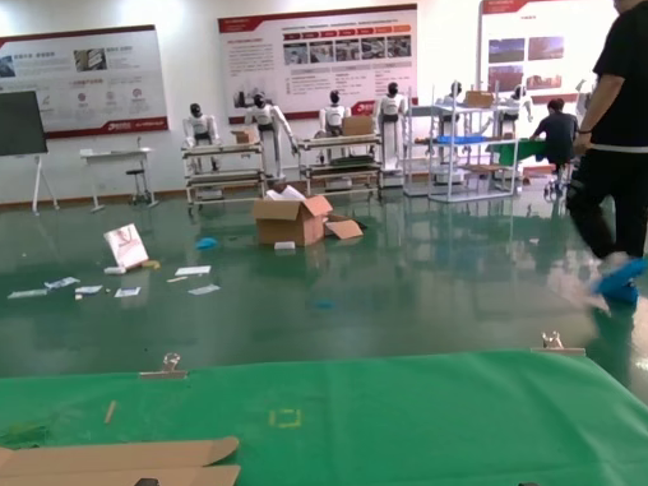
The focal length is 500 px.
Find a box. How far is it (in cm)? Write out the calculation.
Position in the image: (283, 220)
Edges: (257, 224), (325, 220)
Size in the image = sqrt((325 - 257)^2 + (224 - 220)^2) = 68 px
Real size: about 62.3 cm
Depth = focal length * real size / size in the image = 500 * 62.3 / 68 = 458.1 cm
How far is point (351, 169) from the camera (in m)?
6.835
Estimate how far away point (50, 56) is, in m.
5.997
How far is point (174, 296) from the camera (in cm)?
365.4
